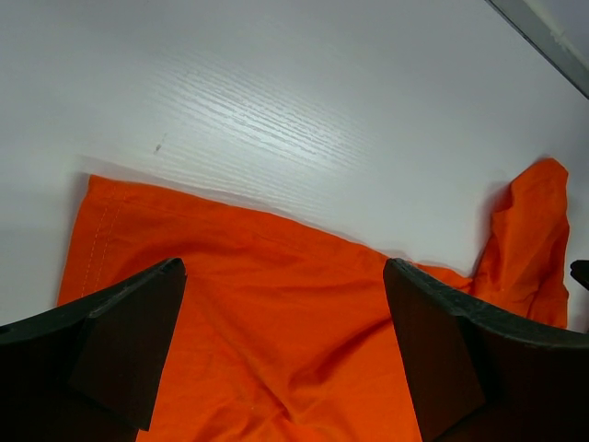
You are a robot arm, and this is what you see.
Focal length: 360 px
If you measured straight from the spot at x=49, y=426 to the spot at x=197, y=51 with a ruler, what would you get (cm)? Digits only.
18.9
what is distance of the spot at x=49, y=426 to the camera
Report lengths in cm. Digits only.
7.2
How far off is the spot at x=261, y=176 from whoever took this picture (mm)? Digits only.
239
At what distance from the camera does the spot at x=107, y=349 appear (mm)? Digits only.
90
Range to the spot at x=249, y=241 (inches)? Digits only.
9.6
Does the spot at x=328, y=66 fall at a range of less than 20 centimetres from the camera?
nope
